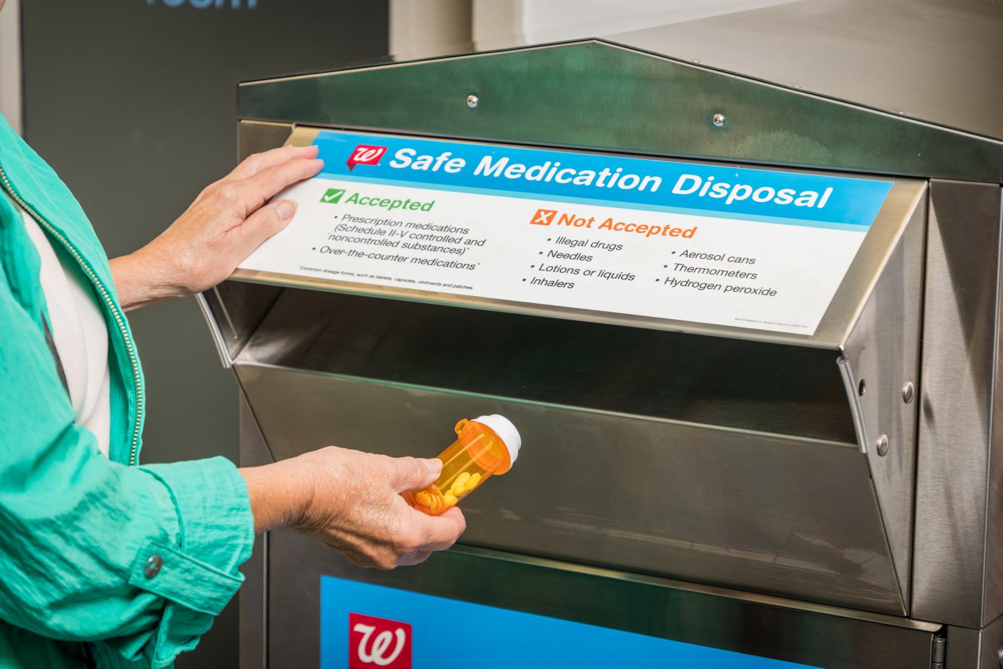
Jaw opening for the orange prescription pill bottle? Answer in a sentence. The orange prescription pill bottle is approximately 0.036 metres in width.
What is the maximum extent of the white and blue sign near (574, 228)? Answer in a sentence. Judging from the image, the white and blue sign near (574, 228) is about 0.413 metres long.
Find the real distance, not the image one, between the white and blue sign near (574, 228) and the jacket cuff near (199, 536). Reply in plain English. Straight-line distance, the white and blue sign near (574, 228) to the jacket cuff near (199, 536): 0.338 metres.
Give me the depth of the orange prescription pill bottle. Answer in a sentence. The distance between the lens and the orange prescription pill bottle is 1.260 metres.
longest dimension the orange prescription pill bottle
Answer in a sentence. At full length, the orange prescription pill bottle measures close to 0.091 metres.
